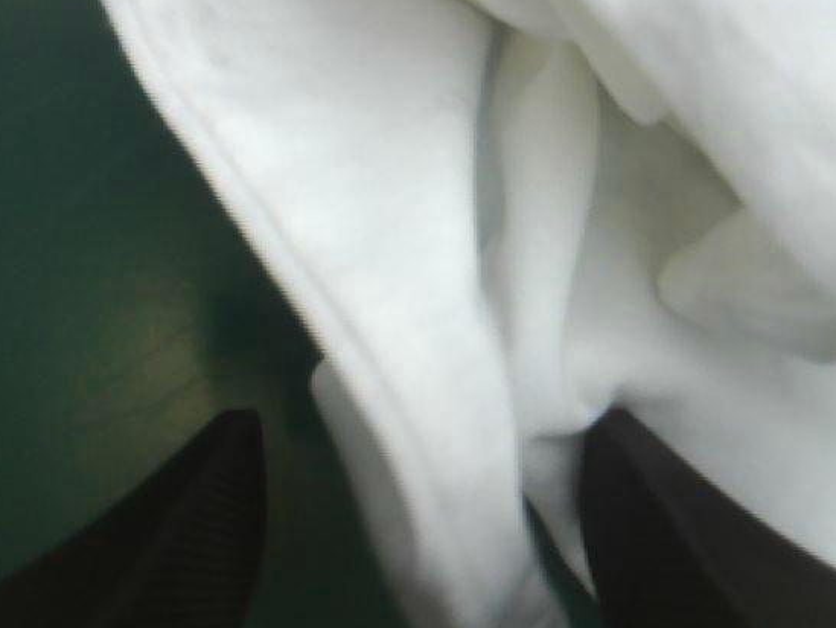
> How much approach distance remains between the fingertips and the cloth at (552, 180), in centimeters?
About 1.9 centimeters
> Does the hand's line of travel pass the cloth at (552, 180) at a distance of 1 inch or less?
No
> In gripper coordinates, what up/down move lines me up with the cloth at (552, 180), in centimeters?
Up 4.1 centimeters
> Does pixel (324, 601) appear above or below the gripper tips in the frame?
Below
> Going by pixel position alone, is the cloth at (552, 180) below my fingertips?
No
